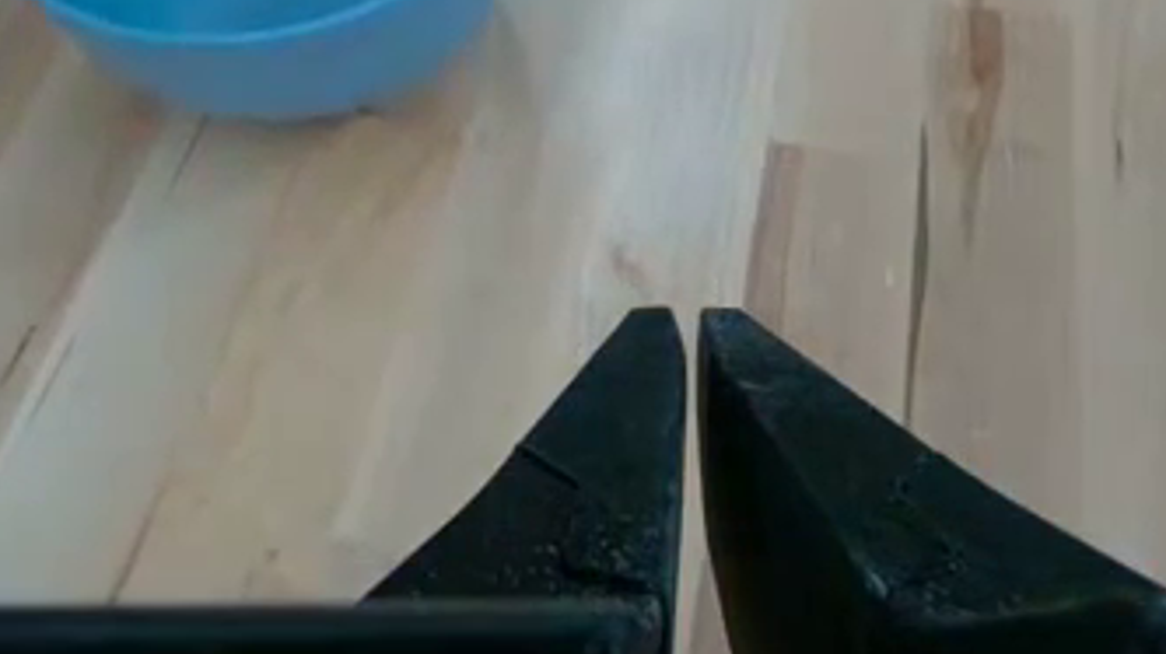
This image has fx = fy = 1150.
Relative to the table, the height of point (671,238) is 0.0 cm.
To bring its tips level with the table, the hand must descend 16.7 cm.
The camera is 26.7 cm above the table.
